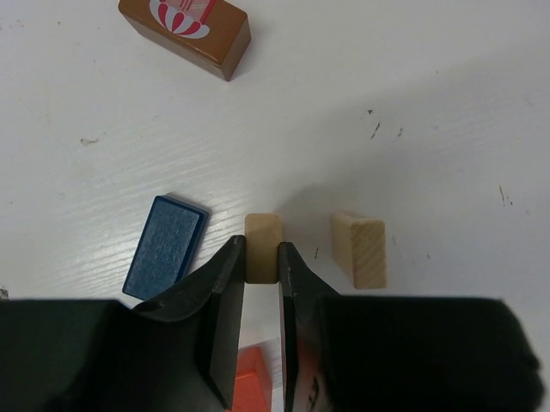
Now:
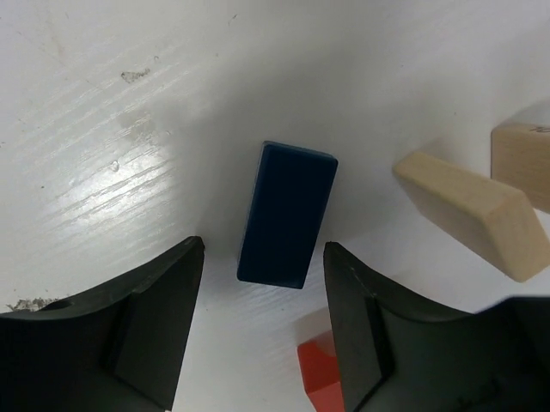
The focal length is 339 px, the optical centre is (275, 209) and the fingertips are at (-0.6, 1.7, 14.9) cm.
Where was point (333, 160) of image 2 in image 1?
[204, 212]
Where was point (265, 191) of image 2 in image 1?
[150, 227]
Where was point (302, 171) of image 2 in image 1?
[178, 217]
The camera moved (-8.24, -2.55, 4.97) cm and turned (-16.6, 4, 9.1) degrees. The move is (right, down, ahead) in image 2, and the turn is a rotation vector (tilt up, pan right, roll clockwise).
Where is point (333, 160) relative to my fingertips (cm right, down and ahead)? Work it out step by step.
In image 1: (204, 212)
Lens distortion: small
Without the rotation = (204, 212) rotated by (16.6, -4, -9.1) degrees = (169, 125)
Shift in x = 169 - 333 = -164 px
Pixels from centre = 169 - 275 = -106 px
Depth = (focal length * move right - pixels from centre * move ahead) / shift = (339 * (-8.24) - (-106) * 4.97) / (-164) = (-2793.36 - (-526.82)) / (-164) = -2266.54 / (-164) = 13.8 cm
Right of the camera = (x - centre x) * depth / focal length = (333 - 275) * 13.8 / 339 = 2.4 cm
Down from the camera = (y - centre y) * depth / focal length = (160 - 209) * 13.8 / 339 = -2.0 cm
Offset = (right, down, depth) - fingertips = (2.4, -2.0, 13.8) - (-0.6, 1.7, 14.9) = (3.0, -3.7, -1.1) cm
Between the fingers? no
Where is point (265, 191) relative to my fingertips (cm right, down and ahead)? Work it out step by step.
In image 1: (150, 227)
Lens distortion: small
Without the rotation = (150, 227) rotated by (16.6, -4, -9.1) degrees = (116, 150)
Shift in x = 116 - 265 = -149 px
Pixels from centre = 116 - 275 = -159 px
Depth = (focal length * move right - pixels from centre * move ahead) / shift = (339 * (-8.24) - (-159) * 4.97) / (-149) = (-2793.36 - (-790.23)) / (-149) = -2003.13 / (-149) = 13.4 cm
Right of the camera = (x - centre x) * depth / focal length = (265 - 275) * 13.4 / 339 = -0.4 cm
Down from the camera = (y - centre y) * depth / focal length = (191 - 209) * 13.4 / 339 = -0.7 cm
Offset = (right, down, depth) - fingertips = (-0.4, -0.7, 13.4) - (-0.6, 1.7, 14.9) = (0.2, -2.4, -1.5) cm
Between the fingers? no
